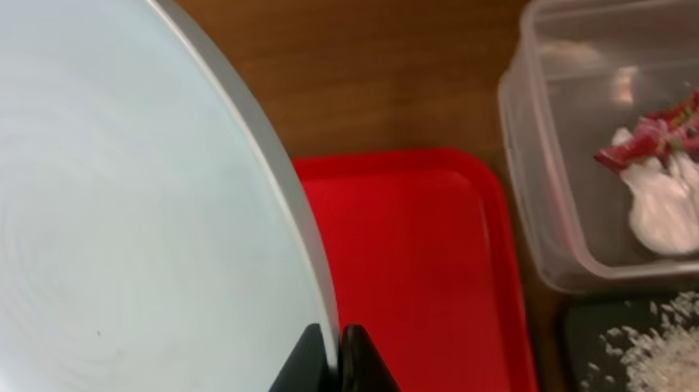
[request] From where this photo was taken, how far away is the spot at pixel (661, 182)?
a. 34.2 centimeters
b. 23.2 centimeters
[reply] a
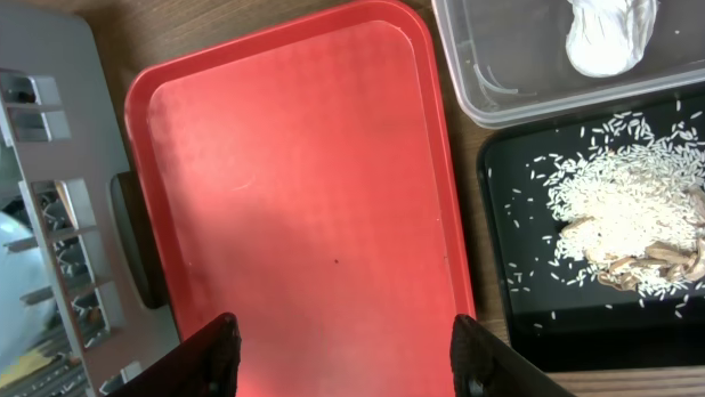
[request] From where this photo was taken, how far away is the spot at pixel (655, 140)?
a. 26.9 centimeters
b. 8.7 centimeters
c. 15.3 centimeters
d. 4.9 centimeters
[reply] a
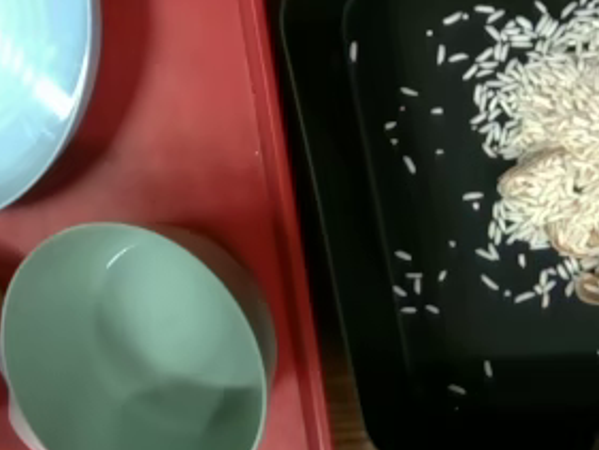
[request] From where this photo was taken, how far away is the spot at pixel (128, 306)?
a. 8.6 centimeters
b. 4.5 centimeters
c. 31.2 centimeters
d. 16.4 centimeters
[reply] c
